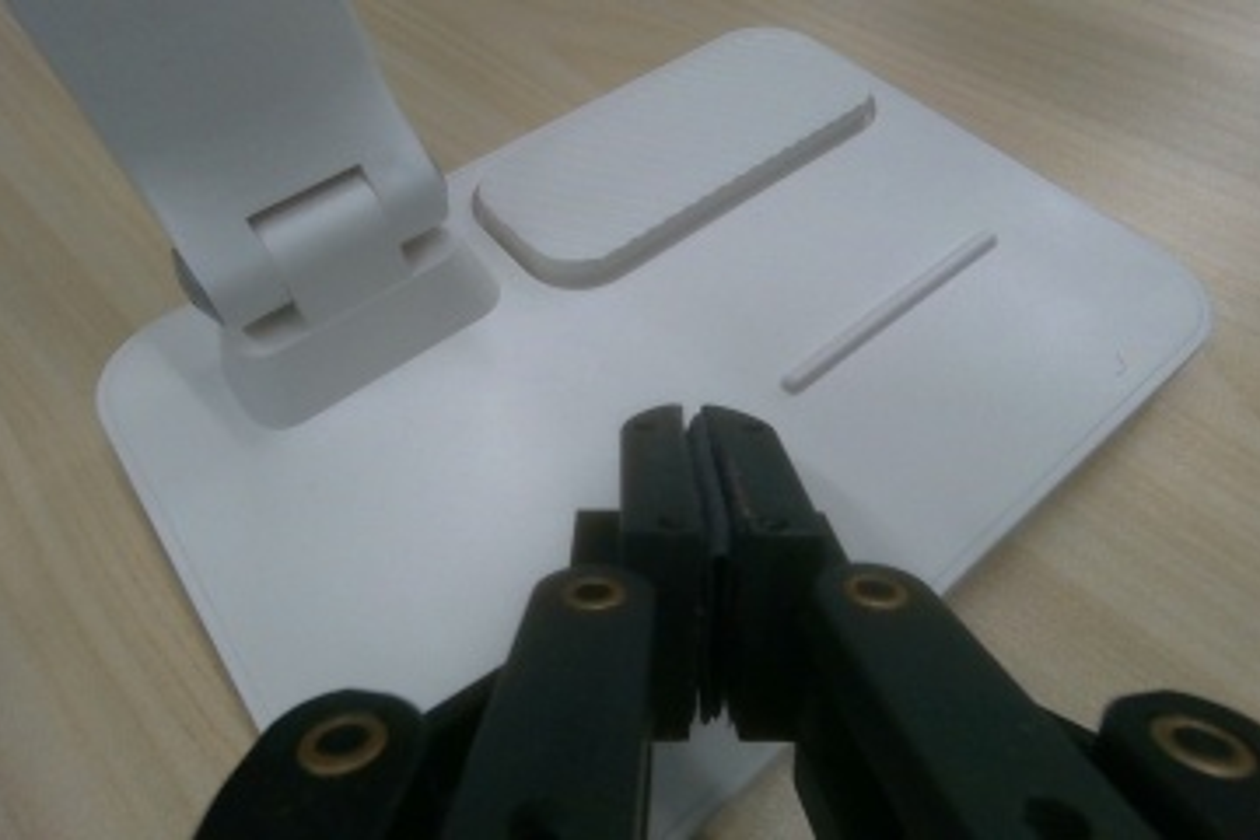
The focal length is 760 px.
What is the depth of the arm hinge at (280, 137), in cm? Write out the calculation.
Physical size: about 3.7 cm
Edges: (154, 212), (383, 77)
Size in pixels = sqrt((383 - 154)^2 + (212 - 77)^2) = 266 px
Distance = focal length * physical size / size in pixels = 760 * 3.7 / 266 = 10.6 cm
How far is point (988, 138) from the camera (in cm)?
18.7
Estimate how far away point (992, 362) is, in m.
0.129
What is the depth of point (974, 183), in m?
0.152
